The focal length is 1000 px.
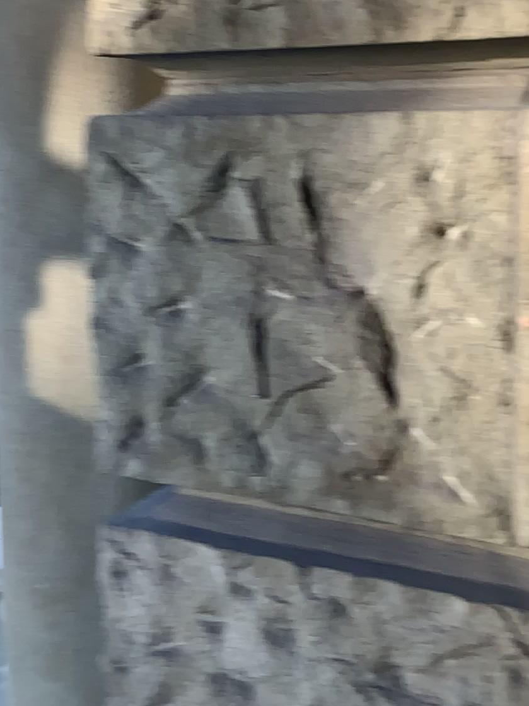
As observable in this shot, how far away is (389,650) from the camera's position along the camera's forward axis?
45.1 inches

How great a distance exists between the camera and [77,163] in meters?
1.69

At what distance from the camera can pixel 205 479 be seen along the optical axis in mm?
1220

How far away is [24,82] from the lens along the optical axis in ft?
5.70

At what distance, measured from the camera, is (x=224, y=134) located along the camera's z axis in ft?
3.64

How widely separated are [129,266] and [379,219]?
33cm

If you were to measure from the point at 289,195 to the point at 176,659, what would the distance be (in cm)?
60

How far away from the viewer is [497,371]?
1005 millimetres

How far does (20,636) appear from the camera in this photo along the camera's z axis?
195 centimetres

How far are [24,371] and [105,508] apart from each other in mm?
282

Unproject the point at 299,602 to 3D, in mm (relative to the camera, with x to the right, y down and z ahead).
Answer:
(41, 282, 1182)

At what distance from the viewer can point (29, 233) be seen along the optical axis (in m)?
1.79

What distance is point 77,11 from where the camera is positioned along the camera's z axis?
64.9 inches

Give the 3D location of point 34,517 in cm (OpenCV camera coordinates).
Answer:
(-41, 29, 189)

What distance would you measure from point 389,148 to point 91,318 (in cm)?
45

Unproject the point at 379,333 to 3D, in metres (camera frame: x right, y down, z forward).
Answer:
(0.12, -0.02, 1.07)
